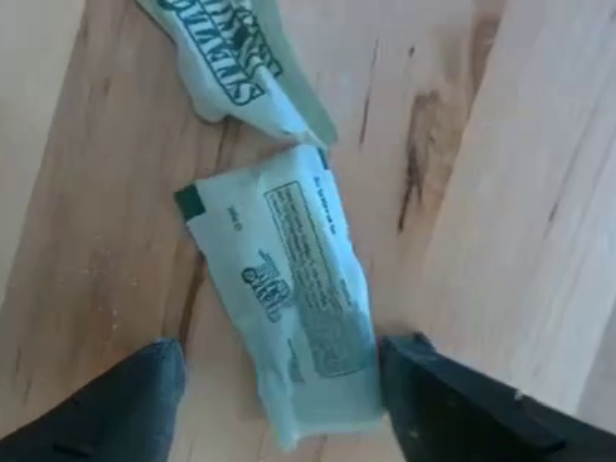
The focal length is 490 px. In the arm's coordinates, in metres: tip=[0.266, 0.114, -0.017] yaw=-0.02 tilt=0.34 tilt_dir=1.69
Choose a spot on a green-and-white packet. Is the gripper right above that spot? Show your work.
Green-and-white packet: at (299, 299)
Going straight down, the gripper lands at: (285, 352)
Gap right in the picture ≈ 0.003 m
Gap up in the picture ≈ 0.012 m
Picture right, in the arm's axes = (cos(yaw), sin(yaw)) = (cos(-0.02), sin(-0.02)) = (1.000, -0.020)
Picture up, in the arm's axes = (-sin(yaw), cos(yaw)) = (0.020, 1.000)
Move = gap right * picture right + gap up * picture up = 0.003 * (1.000, -0.020) + 0.012 * (0.020, 1.000) = (0.003, 0.012) m
New position = tip + move = (0.266, 0.114) + (0.003, 0.012) = (0.269, 0.126) m
Length of the move = sqrt(0.003^2 + 0.012^2) = 0.012 m
Lined up (within 0.02 m)? 0.012 < 0.02, so yes
